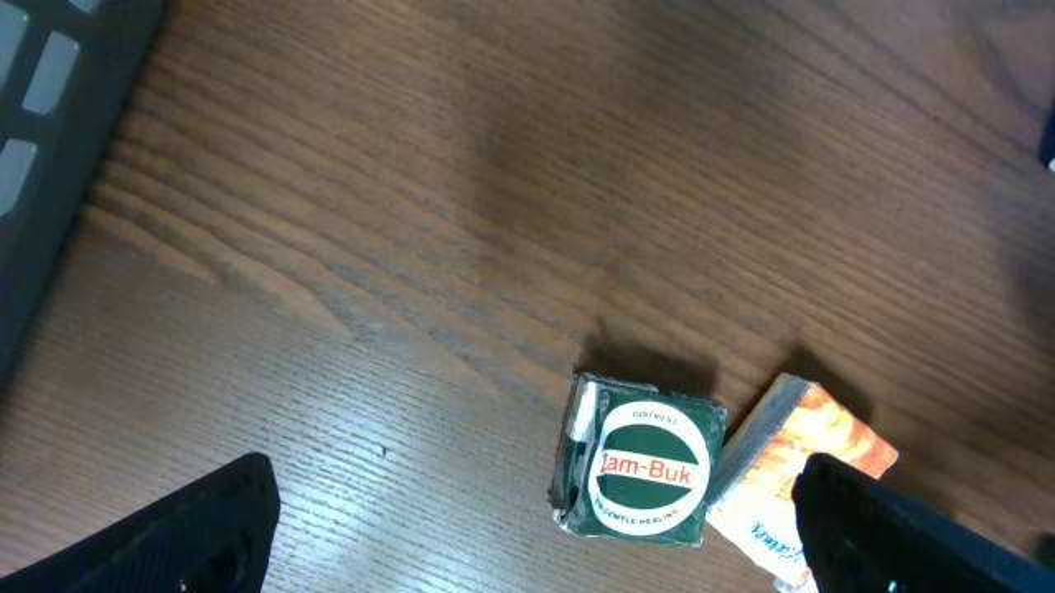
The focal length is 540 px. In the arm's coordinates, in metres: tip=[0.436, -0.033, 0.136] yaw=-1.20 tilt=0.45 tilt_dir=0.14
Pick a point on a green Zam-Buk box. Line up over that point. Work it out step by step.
Green Zam-Buk box: at (643, 434)
Where the gripper would land: (493, 366)
Offset right in the picture ≈ 0.059 m
Offset up in the picture ≈ -0.023 m
Picture right, in the arm's axes = (cos(yaw), sin(yaw)) = (cos(-1.20), sin(-1.20)) = (0.362, -0.932)
Picture up, in the arm's axes = (-sin(yaw), cos(yaw)) = (0.932, 0.362)
Move = offset right × picture right + offset up × picture up = 0.059 × (0.362, -0.932) + (-0.023) × (0.932, 0.362) = (0.000, -0.063) m
Goal = tip + move = (0.436, -0.033) + (0.000, -0.063) = (0.436, -0.096) m
Length of the move = √(0.000² + (-0.063)²) = 0.063 m
Lined up before moving (within 0.02 m)? 0.063 ≥ 0.02, so no
